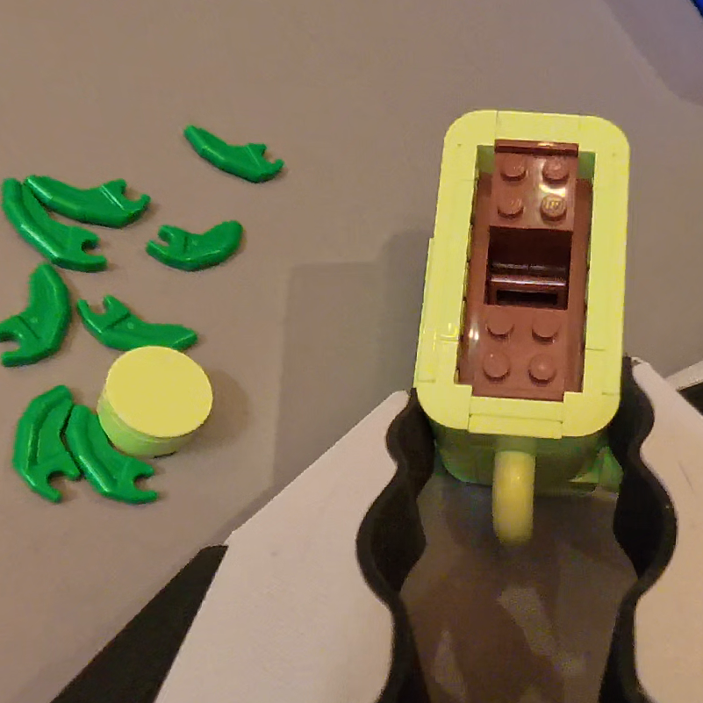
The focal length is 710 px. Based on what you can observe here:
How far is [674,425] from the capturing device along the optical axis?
0.106 meters

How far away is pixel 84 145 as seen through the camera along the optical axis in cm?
15.6

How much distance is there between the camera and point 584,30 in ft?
0.840

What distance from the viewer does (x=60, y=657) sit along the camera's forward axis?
0.115m

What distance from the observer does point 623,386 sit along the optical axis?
0.392 feet

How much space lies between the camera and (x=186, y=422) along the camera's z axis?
12.6 centimetres

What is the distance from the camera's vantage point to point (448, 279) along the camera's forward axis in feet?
0.426

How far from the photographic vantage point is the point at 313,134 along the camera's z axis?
0.182m

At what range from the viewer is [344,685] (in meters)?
0.072

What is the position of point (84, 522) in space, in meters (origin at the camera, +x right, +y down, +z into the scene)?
(-0.042, 0.029, 0.125)
